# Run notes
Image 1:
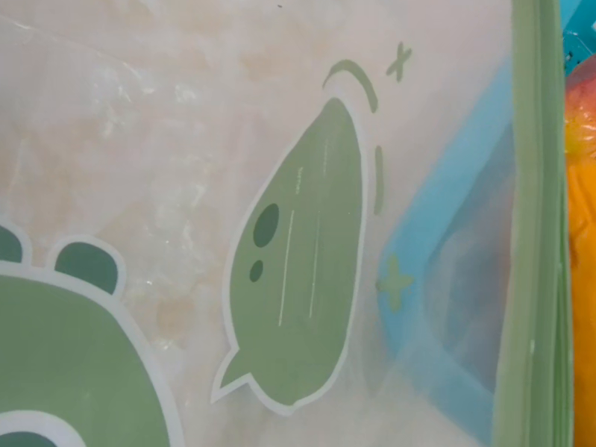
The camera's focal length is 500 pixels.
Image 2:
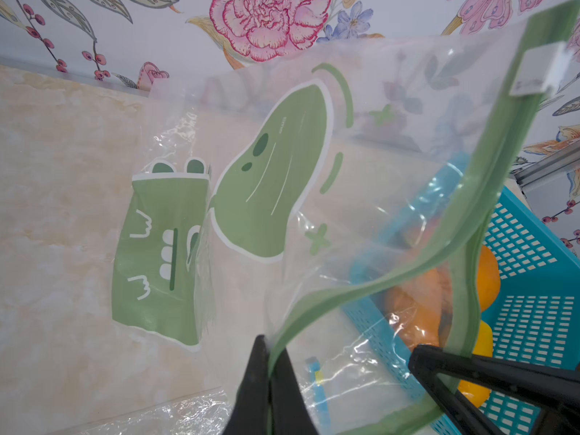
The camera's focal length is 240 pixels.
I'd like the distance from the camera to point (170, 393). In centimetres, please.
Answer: 24.6
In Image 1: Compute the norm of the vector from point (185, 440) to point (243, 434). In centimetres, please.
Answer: 2.2
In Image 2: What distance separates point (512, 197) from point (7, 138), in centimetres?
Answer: 73.9
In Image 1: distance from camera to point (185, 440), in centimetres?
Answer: 20.7
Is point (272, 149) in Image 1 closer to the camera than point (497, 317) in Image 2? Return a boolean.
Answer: true
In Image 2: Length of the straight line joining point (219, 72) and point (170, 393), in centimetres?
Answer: 42.1
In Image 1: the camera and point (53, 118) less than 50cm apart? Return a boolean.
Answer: true
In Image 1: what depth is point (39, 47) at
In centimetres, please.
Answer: 25.1
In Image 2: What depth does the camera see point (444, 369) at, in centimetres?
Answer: 15.2
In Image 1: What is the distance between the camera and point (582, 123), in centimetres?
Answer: 26.6
